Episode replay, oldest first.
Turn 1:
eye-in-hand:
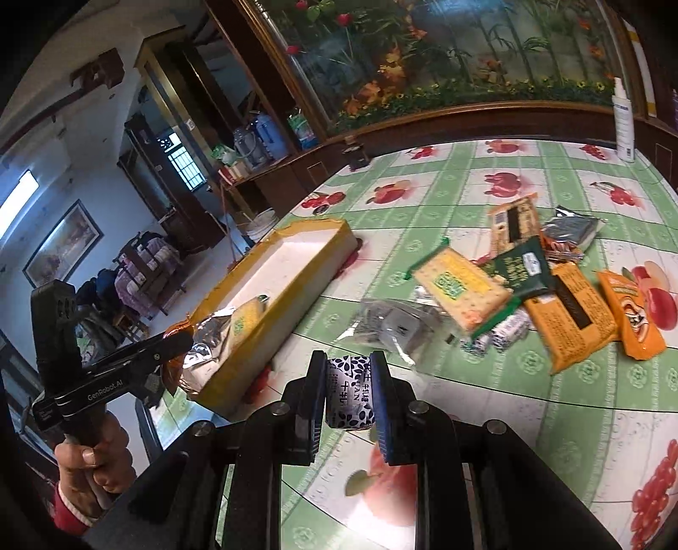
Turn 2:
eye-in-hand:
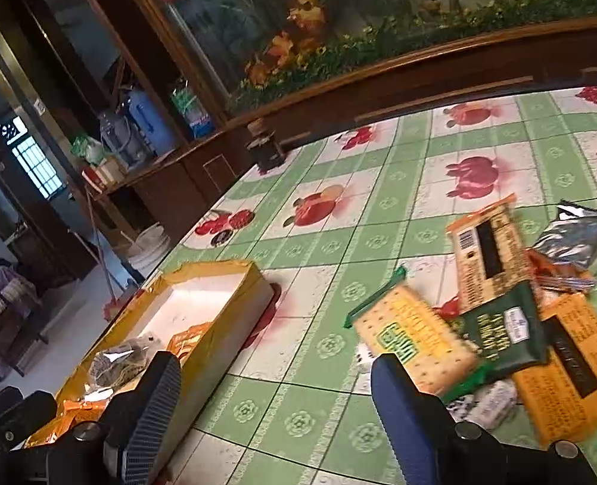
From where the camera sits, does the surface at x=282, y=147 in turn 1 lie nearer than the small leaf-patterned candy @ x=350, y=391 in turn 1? No.
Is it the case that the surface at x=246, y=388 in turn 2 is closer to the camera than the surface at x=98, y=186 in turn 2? Yes.
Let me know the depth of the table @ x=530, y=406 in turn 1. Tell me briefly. Somewhere near 13.6 cm.
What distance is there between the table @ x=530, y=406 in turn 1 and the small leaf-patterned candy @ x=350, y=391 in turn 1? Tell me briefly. Around 13.6 cm.
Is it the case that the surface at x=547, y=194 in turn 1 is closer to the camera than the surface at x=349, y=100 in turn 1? Yes.
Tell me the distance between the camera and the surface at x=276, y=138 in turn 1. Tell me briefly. Approximately 147.8 cm.
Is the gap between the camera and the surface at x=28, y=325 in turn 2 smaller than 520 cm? Yes.
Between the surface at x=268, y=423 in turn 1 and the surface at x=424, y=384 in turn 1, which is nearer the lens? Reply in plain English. The surface at x=268, y=423 in turn 1, by the look of it.
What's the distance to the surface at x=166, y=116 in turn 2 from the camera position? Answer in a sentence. The camera is 157.7 cm from the surface at x=166, y=116 in turn 2.
